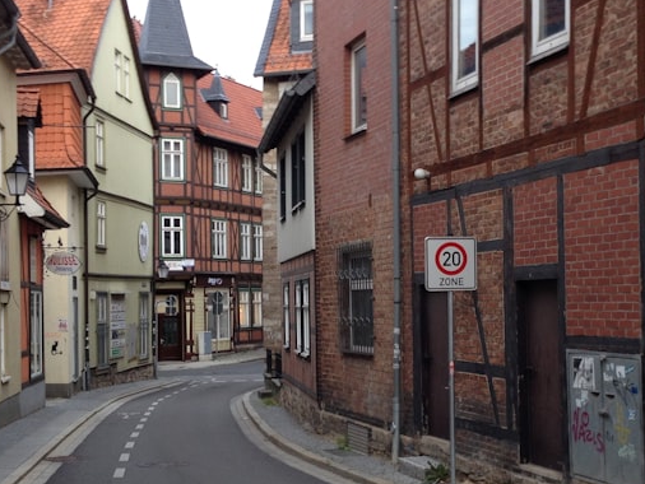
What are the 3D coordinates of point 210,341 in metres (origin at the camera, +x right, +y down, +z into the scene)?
(-5.11, 4.61, 55.85)

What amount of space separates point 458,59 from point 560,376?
4.53 m

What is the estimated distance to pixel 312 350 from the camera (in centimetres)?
2094

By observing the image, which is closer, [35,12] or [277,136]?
[277,136]

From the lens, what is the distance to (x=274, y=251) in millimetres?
35041

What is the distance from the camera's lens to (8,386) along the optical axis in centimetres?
2403

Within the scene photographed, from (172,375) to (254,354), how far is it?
13.2 metres

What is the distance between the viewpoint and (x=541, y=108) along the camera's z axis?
12167 mm

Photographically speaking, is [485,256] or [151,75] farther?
[151,75]

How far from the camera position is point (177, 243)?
5385 cm

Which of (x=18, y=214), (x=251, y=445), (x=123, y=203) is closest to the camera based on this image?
(x=251, y=445)

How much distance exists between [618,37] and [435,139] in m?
4.48

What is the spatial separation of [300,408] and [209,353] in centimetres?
3246

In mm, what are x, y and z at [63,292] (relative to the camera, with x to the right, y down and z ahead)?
(-6877, 1348, 32600)

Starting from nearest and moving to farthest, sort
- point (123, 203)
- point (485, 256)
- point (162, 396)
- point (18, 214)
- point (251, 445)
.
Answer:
point (485, 256)
point (251, 445)
point (18, 214)
point (162, 396)
point (123, 203)

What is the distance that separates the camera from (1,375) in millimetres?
23300

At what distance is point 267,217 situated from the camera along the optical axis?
36.2m

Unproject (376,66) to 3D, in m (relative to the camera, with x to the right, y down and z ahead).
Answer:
(0.78, -2.49, 17.26)

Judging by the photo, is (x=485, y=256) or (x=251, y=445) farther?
(x=251, y=445)

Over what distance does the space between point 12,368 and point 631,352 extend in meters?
16.8

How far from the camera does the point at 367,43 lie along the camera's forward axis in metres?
17.8

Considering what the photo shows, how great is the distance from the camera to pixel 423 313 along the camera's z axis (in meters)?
15.6

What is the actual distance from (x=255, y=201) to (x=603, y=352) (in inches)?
2009
